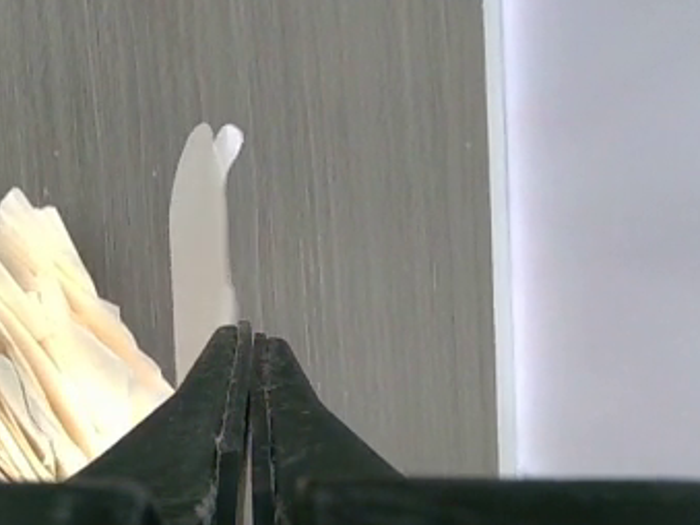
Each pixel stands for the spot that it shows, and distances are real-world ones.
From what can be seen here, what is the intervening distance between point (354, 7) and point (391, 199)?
0.131 m

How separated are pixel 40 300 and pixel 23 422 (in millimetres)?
48

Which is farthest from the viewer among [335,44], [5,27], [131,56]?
[335,44]

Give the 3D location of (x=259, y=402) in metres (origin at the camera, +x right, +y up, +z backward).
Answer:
(-0.012, -0.019, -0.107)

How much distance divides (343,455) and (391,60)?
1.622 feet

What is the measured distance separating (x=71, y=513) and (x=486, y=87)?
0.605 meters

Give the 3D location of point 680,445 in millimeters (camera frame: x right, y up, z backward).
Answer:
(214, -119, -552)

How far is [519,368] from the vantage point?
647 mm

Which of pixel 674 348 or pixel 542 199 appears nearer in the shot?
pixel 674 348

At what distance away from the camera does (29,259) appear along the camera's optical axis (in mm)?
315

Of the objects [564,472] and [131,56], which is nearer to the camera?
[131,56]

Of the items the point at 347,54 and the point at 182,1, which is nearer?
the point at 182,1

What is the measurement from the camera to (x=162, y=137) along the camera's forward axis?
1.515ft

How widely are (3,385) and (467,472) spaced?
39.7 centimetres

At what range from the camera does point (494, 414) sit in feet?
2.066

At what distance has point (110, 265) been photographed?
17.60 inches

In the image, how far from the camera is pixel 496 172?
62.0 centimetres

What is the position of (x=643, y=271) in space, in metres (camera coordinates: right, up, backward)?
(0.194, -0.006, -0.561)

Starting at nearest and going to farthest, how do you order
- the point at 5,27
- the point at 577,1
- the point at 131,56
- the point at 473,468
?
the point at 5,27 < the point at 131,56 < the point at 577,1 < the point at 473,468

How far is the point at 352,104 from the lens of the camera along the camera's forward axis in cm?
53.9

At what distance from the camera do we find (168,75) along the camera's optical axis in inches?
18.21

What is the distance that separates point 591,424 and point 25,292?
1.430 ft

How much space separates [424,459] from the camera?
59.0cm
